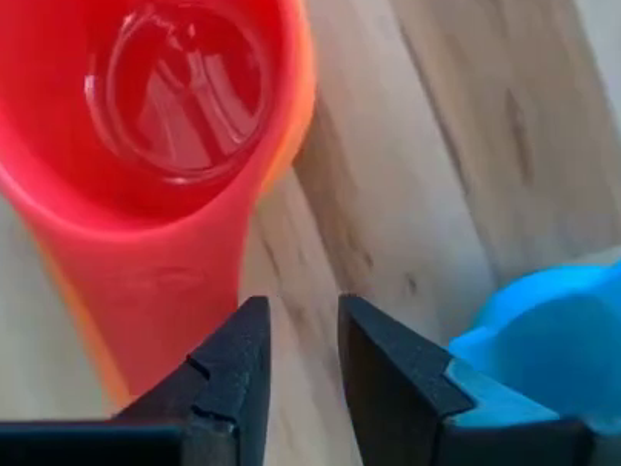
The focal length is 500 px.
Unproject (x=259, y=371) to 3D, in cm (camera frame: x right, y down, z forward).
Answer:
(-0.8, 2.1, 7.4)

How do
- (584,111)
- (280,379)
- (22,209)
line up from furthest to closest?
(280,379) > (584,111) > (22,209)

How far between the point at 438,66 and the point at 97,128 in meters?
0.104

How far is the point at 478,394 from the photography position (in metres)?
0.066

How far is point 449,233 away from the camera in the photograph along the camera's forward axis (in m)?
0.153

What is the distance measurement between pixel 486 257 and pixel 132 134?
4.53 inches

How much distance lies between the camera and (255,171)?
0.106 meters

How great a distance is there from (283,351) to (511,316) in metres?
0.073

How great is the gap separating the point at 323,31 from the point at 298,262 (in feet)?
0.234

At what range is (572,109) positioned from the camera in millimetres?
144

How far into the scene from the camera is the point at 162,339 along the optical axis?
118 mm

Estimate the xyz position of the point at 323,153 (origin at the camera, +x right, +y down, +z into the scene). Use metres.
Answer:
(0.004, -0.025, 0.155)

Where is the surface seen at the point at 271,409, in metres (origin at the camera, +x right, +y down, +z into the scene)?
(-0.014, 0.060, 0.169)

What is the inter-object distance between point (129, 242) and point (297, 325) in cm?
7.1

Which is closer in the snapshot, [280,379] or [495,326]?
[495,326]

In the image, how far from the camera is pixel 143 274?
11.2 centimetres

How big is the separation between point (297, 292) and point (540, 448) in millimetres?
121

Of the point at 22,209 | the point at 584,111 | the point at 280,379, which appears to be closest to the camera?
the point at 22,209

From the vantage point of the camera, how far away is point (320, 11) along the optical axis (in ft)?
0.490

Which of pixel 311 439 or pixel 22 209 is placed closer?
pixel 22 209

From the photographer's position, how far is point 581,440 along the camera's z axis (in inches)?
1.54

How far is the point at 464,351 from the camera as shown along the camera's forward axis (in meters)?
0.127

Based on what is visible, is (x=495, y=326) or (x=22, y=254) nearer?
(x=495, y=326)
